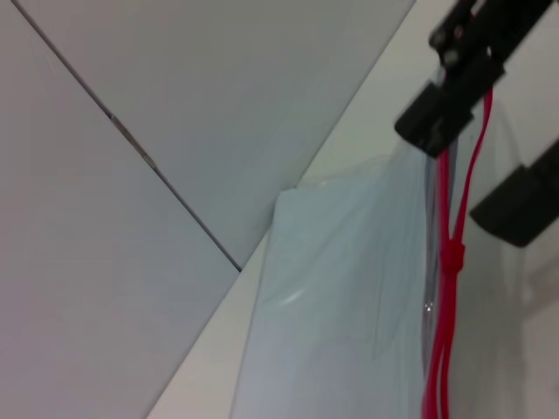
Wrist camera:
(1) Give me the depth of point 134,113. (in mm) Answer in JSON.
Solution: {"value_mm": 372}
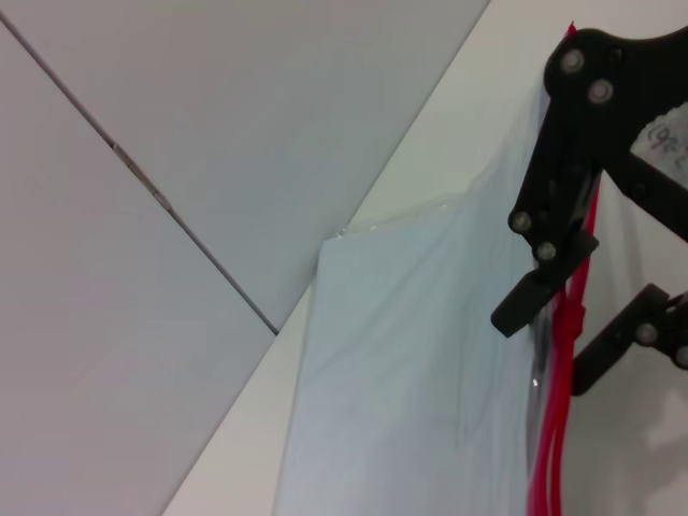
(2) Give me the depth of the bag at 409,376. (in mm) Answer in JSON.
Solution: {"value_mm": 370}
